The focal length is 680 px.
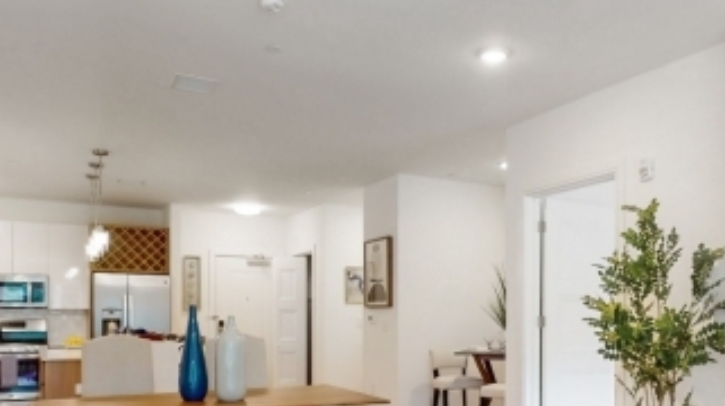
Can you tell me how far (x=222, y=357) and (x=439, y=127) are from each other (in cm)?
244

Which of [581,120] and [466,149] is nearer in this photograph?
[581,120]

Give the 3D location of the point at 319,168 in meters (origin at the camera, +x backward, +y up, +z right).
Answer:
(-6.39, 0.26, -0.35)

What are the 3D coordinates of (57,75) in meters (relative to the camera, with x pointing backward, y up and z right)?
(-4.20, 0.66, -1.68)

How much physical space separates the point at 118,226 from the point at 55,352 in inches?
67.6

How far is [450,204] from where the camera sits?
665 centimetres

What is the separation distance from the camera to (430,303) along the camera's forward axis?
6366 mm

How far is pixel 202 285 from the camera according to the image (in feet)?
27.8

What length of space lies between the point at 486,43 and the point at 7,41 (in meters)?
2.38

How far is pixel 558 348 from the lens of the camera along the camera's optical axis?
4736mm

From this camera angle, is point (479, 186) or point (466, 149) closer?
point (466, 149)

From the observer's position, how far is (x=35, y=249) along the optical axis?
26.2 ft

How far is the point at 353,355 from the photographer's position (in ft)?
25.9

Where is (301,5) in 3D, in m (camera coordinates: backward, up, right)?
(-3.23, 0.83, -0.24)

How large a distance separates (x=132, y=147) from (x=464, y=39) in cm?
328

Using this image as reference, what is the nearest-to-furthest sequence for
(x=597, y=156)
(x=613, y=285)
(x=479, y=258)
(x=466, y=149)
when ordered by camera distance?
(x=613, y=285)
(x=597, y=156)
(x=466, y=149)
(x=479, y=258)

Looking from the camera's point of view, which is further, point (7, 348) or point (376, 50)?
point (7, 348)

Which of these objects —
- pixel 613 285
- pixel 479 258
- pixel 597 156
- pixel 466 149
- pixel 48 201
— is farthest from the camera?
pixel 48 201

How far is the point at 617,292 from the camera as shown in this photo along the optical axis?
3.39m

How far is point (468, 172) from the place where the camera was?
637 cm

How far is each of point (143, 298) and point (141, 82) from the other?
14.6 ft

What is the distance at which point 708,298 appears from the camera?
3.25 metres

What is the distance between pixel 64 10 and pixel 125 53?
1.59 feet
